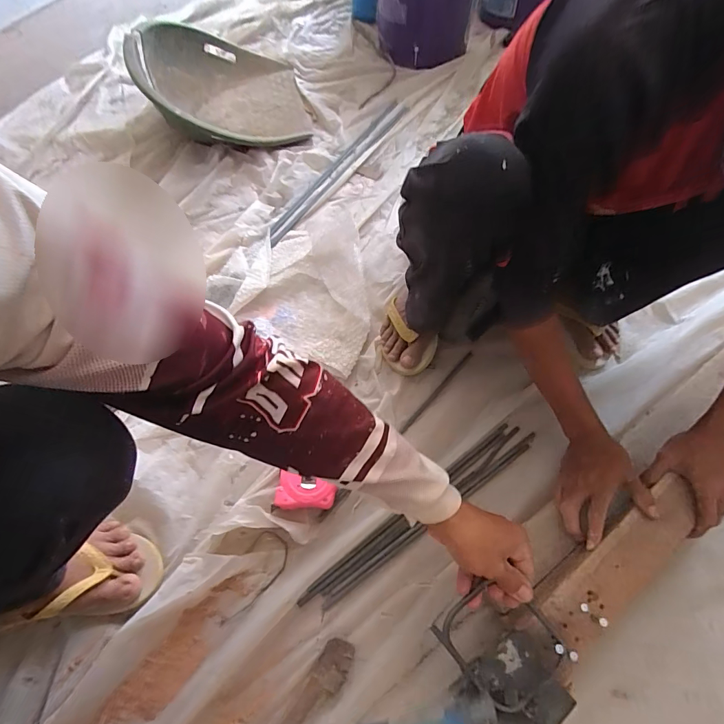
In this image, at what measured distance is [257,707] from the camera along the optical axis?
0.480 m

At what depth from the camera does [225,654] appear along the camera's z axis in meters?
0.509

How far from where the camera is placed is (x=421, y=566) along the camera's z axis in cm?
54.4

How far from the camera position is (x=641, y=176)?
0.413m

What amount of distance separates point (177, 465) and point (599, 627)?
586 millimetres

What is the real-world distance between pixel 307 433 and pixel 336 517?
27.1cm

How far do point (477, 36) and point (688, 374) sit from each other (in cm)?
120.3

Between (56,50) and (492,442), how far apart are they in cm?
163.9

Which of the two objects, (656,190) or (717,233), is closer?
(656,190)

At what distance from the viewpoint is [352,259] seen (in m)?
0.799

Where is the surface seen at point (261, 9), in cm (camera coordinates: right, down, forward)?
(-32.6, -114.0, 129.2)

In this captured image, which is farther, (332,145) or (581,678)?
(332,145)

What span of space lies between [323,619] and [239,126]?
3.790 feet

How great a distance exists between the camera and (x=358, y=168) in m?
0.934

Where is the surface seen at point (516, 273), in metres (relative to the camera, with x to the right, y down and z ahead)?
(0.235, -0.134, 0.606)

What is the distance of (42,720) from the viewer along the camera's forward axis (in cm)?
47.0

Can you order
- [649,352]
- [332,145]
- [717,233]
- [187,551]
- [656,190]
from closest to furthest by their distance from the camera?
[656,190], [717,233], [187,551], [649,352], [332,145]

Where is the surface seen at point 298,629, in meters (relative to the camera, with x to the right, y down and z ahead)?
(-0.083, 0.347, 0.518)

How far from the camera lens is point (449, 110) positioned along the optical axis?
3.559ft

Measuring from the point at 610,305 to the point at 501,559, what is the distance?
44.1 centimetres

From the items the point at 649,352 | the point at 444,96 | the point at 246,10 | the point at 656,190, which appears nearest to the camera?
the point at 656,190

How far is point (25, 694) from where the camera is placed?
1.602 feet

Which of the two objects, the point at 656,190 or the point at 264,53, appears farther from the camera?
the point at 264,53
